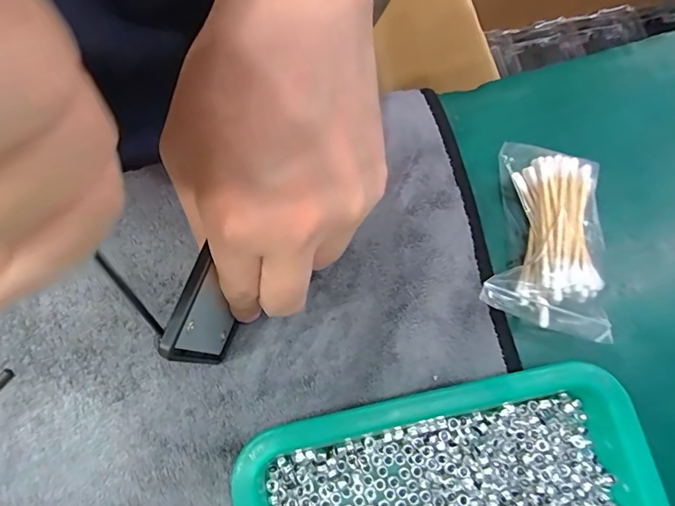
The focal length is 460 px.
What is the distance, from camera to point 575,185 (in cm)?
23.4

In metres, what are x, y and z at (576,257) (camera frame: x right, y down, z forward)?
(0.110, 0.002, 0.220)

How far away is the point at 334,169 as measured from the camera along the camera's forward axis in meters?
0.154

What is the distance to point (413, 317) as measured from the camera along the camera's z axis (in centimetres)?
23.0

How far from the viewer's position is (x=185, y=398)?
0.222m

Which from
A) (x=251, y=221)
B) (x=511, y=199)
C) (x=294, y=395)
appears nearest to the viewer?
(x=251, y=221)

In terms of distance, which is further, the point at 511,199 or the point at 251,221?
the point at 511,199

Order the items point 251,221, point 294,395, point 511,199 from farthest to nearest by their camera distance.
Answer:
point 511,199 → point 294,395 → point 251,221

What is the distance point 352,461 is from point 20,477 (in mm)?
158

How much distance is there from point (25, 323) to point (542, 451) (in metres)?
0.259

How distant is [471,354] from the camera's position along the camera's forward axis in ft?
0.767

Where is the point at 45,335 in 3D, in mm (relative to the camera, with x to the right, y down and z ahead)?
(-150, 42, 226)

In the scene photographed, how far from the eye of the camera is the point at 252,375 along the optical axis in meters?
0.228

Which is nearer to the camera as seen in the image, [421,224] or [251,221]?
[251,221]

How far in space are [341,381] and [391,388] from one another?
0.024 m

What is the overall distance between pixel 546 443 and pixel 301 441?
0.111m

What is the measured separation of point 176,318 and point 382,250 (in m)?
0.117

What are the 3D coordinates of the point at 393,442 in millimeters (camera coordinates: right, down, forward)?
(26, 88, 216)

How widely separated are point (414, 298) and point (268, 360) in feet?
0.262

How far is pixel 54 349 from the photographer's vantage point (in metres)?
0.224

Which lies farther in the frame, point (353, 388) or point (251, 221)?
point (353, 388)

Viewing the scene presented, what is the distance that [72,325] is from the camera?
8.97 inches

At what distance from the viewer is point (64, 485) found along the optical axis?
0.210 meters
